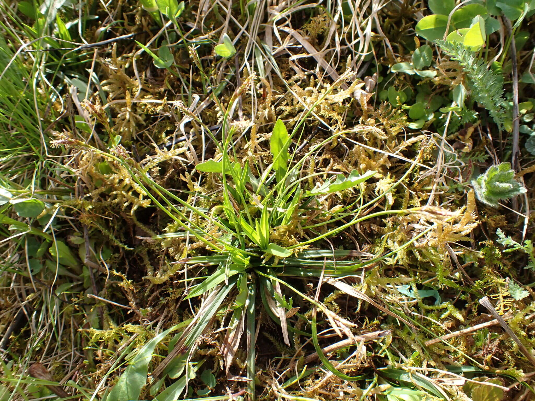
Q1. real length of the thin brown twig located at column 347, row 343 (centimetres)? Use a full sentence.
A1. From one end to the other, the thin brown twig located at column 347, row 343 is roughly 4.7 cm.

Q2. real length of the fern-like leaf located at column 478, row 79 (centimetres)? Use a full sentence.
A2. From one end to the other, the fern-like leaf located at column 478, row 79 is roughly 4.9 cm.

Q3. Give me the width of the fern-like leaf located at column 478, row 79, please. Measure in centimetres. Use a full sentence.
A3. The breadth of the fern-like leaf located at column 478, row 79 is about 1.3 cm.

Q4. Quick check: width of the thin brown twig located at column 347, row 343 (centimetres)? Use a full sentence.
A4. The true width of the thin brown twig located at column 347, row 343 is 0.3 cm.

Q5. How much jaw opening does the bright green sprout located at column 497, row 185 require (centimetres)? Use a full sentence.
A5. For the bright green sprout located at column 497, row 185, the width is 1.9 cm.

Q6. What's the camera's distance to the fern-like leaf located at column 478, row 79 (centimetres)? Use a full sentence.
A6. The distance between the lens and the fern-like leaf located at column 478, row 79 is 19.1 cm.

Q7. what is distance of the thin brown twig located at column 347, row 343 to the camera
Measure in centimetres. Use a full sentence.
A7. In this image, the depth of the thin brown twig located at column 347, row 343 is roughly 17.7 cm.

